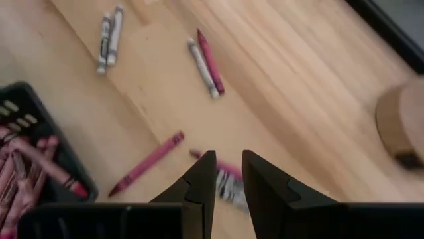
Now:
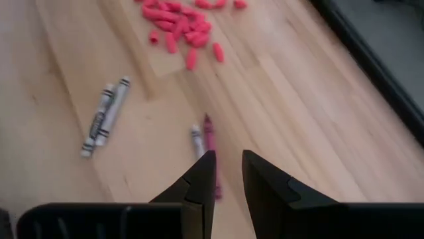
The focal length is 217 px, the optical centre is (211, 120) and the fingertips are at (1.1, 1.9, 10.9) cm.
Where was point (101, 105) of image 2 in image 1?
[104, 32]
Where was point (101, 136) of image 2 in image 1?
[111, 55]
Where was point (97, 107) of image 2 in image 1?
[101, 33]
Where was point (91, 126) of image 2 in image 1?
[100, 47]
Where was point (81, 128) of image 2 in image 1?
[89, 52]
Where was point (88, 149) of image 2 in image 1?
[103, 67]
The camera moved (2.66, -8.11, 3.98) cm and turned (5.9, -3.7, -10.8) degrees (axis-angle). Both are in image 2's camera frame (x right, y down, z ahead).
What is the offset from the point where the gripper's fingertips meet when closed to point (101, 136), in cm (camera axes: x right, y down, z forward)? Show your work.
Same point in image 1: (111, 55)
Lens distortion: small
With the camera's turn undone = (111, 55) rotated by (-5.9, 3.7, 10.8) degrees = (141, 65)
Shift in y = 65 − 136 = -71 px
Pixels from centre = 65 − 120 = -55 px
Depth = (focal length × move down − pixels from centre × move ahead) ÷ shift = (217 × (-8.11) − (-55) × 3.98) ÷ (-71) = (-1759.87 − (-218.9)) ÷ (-71) = -1540.97 ÷ (-71) = 21.7 cm
Right of the camera = (x − centre x) × depth ÷ focal length = (101 − 211) × 21.7 ÷ 217 = -11.0 cm
Down from the camera = (y − centre y) × depth ÷ focal length = (136 − 120) × 21.7 ÷ 217 = 1.6 cm
Offset = (right, down, depth) − fingertips = (-11.0, 1.6, 21.7) − (1.1, 1.9, 10.9) = (-12.1, -0.3, 10.8) cm
Is that point where the fingertips would close? no
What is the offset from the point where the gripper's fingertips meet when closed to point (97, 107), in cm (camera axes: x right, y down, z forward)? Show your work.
Same point in image 1: (101, 33)
Lens distortion: small
With the camera's turn undone = (101, 33) rotated by (-5.9, 3.7, 10.8) degrees = (137, 44)
Shift in y = 44 − 107 = -63 px
Pixels from centre = 44 − 120 = -76 px
Depth = (focal length × move down − pixels from centre × move ahead) ÷ shift = (217 × (-8.11) − (-76) × 3.98) ÷ (-63) = (-1759.87 − (-302.48)) ÷ (-63) = -1457.39 ÷ (-63) = 23.1 cm
Right of the camera ≈ -12.2 cm
Down from the camera ≈ -1.5 cm
Offset = (right, down, depth) − fingertips = (-12.2, -1.5, 23.1) − (1.1, 1.9, 10.9) = (-13.3, -3.4, 12.2) cm
Is that point where the fingertips would close? no
